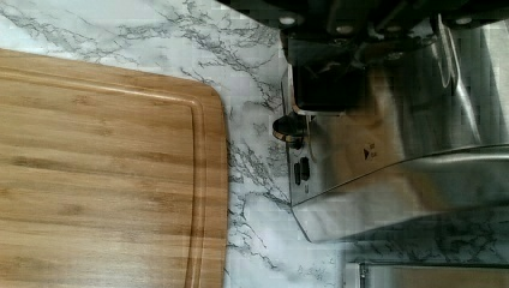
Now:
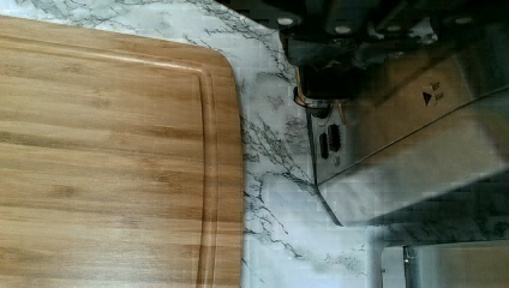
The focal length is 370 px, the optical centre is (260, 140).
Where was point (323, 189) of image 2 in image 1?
[296, 210]
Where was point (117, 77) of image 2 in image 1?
[119, 108]
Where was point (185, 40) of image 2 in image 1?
[181, 72]
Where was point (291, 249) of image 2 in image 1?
[268, 261]
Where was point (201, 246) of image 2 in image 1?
[188, 258]
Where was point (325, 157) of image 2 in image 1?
[298, 184]
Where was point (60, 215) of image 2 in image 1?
[68, 230]
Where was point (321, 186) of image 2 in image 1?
[294, 208]
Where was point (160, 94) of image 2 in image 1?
[157, 123]
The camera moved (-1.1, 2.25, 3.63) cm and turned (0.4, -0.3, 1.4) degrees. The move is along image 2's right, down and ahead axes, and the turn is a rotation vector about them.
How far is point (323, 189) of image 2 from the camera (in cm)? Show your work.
Same point in image 1: (296, 210)
Lens distortion: small
Corrected for the turn = (296, 210) rotated by (-0.4, 0.3, -1.4) degrees = (300, 212)
Disparity in x = 300 − 323 = -23 px
Pixels from centre = 300 − 260 = 40 px
Depth = (focal length × move right − pixels from centre × move ahead) / disparity = (370 × (-1.1) − 40 × 3.63) / (-23) = (-407 − 145.2) / (-23) = -552.2 / (-23) = 24.0 cm
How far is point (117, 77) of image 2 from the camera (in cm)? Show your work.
Same point in image 1: (119, 108)
Lens distortion: small
Corrected for the turn = (119, 108) rotated by (-0.4, 0.3, -1.4) degrees = (121, 114)
Disparity in y = 114 − 77 = 37 px
Pixels from centre = 114 − 140 = -26 px
Depth = (focal length × move down − pixels from centre × move ahead) / disparity = (370 × 2.25 − (-26) × 3.63) / 37 = (832.5 − (-94.38)) / 37 = 926.88 / 37 = 25.1 cm
